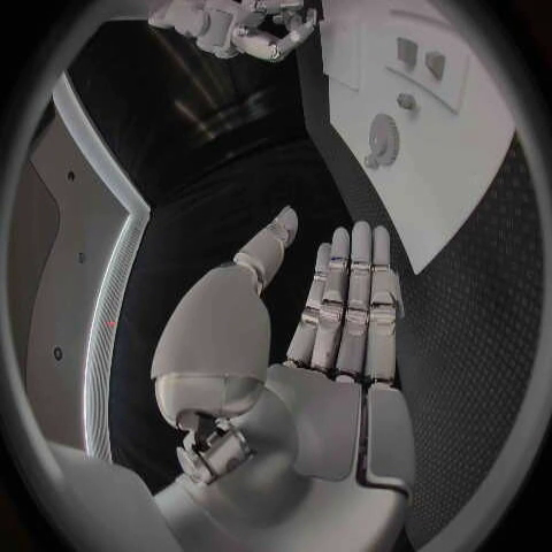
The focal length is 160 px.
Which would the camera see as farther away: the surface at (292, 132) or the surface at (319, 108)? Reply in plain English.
When the surface at (292, 132) and the surface at (319, 108) are compared by camera distance, the farther is the surface at (292, 132).
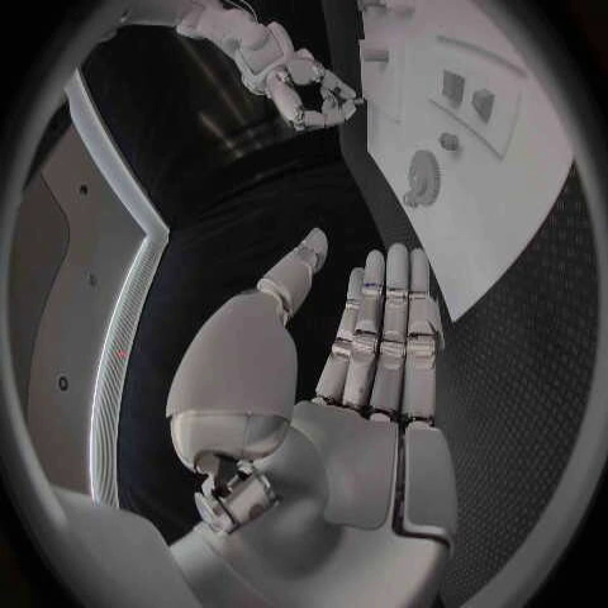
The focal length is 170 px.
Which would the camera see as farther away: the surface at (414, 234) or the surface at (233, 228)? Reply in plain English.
When the surface at (414, 234) and the surface at (233, 228) are compared by camera distance, the farther is the surface at (233, 228).
